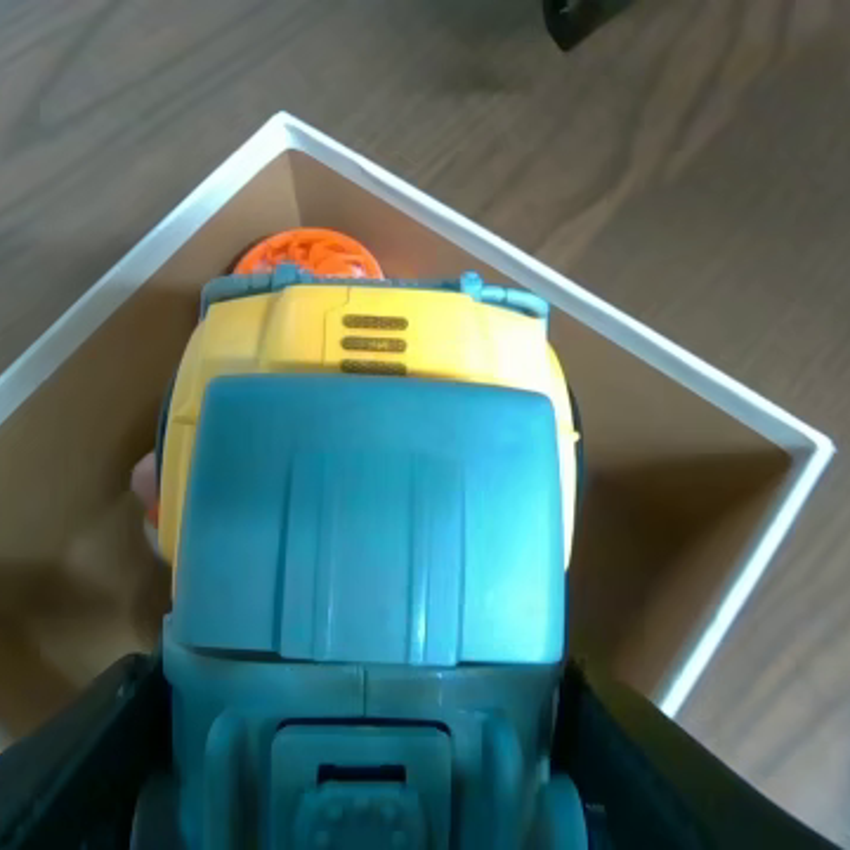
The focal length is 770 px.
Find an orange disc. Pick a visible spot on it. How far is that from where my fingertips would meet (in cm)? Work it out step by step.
Where the fingertips would meet: at (340, 697), depth ≈ 9.5 cm
Orange disc: at (319, 249), depth ≈ 24.5 cm
Ahead = object depth - fingertip depth = 24.5 - 9.5 = 15.0 cm
Right of the fingertips ≈ -0.8 cm
Down from the fingertips ≈ -9.0 cm
Total distance = √(ahead² + right² + down²) = √(15.0² + (-0.8)² + (-9.0)²) = 17.5 cm
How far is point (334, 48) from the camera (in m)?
0.386
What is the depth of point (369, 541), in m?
0.078
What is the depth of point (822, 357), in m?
0.308
